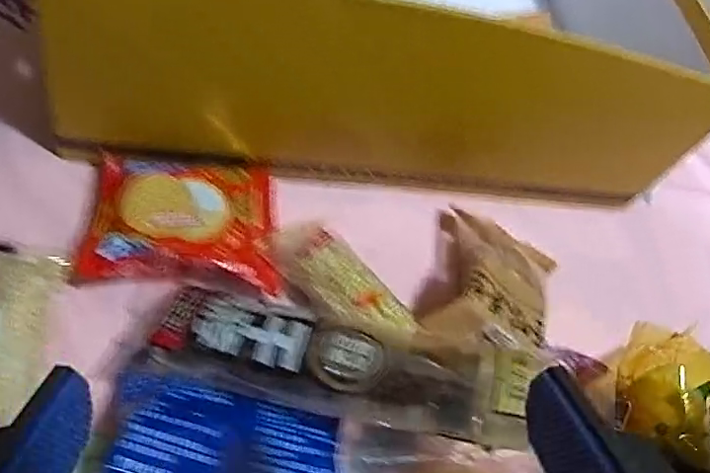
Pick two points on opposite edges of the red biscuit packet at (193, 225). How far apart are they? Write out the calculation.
Actual size ≈ 7.8 cm
Endpoints: (92, 217), (272, 232)
Apparent size = √((272 − 92)² + (232 − 217)²) = 181 px
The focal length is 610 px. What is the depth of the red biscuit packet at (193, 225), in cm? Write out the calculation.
Distance from the camera = focal length × actual size ÷ apparent size = 610 × 7.8 ÷ 181 = 26.3 cm
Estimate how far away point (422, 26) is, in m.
0.206
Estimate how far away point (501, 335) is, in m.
0.241
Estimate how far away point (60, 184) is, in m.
0.268
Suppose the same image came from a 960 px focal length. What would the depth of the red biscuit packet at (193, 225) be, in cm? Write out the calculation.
Distance from the camera = focal length × actual size ÷ apparent size = 960 × 7.8 ÷ 181 = 41.4 cm
